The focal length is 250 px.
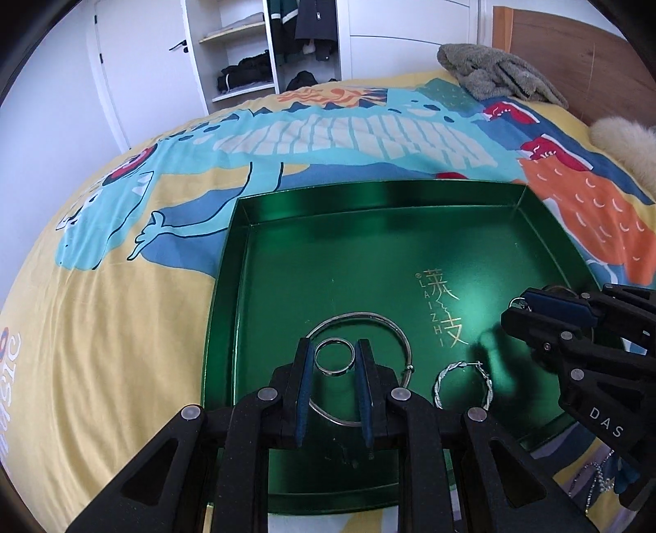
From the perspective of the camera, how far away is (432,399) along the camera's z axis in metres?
0.13

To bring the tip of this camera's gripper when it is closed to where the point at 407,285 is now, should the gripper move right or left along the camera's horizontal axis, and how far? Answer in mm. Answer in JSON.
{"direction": "right", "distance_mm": 53}

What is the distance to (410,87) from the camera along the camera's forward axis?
59.4cm

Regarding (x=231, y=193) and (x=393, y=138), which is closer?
(x=231, y=193)

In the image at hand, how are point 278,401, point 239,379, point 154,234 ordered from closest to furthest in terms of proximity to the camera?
point 278,401 < point 239,379 < point 154,234

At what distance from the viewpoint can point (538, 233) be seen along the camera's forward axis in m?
0.20

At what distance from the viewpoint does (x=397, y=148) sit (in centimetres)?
28.4

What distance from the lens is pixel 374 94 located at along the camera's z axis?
53.4 centimetres

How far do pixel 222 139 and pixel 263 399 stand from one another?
47.8 cm

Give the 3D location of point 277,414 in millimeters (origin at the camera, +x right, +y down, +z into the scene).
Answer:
(-18, 43, 70)

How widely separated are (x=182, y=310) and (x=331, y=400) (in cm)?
13.0

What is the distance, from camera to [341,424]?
12.1 centimetres

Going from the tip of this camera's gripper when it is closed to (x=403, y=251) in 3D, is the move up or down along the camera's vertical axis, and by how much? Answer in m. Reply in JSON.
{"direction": "up", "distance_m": 0.057}

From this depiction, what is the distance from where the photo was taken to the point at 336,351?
150 millimetres

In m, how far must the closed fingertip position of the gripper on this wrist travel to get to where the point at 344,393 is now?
0.03

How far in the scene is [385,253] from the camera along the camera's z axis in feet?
0.64

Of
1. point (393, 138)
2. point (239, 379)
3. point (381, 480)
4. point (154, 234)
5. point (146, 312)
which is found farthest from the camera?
point (393, 138)

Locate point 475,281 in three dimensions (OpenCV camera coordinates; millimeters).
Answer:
(110, 1, 175)

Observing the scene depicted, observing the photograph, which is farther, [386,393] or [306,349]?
[306,349]

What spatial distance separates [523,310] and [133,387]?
10.64 inches

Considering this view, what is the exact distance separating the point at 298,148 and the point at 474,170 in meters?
0.23

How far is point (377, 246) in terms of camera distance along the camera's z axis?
0.655ft

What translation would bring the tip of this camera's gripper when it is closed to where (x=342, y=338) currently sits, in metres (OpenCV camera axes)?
(0.006, 0.002, 0.024)

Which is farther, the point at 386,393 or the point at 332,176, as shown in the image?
the point at 332,176

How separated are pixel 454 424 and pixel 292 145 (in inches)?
14.15

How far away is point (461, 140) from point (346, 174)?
234 mm

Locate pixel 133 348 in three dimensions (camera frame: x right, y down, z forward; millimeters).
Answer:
(-164, 56, 153)
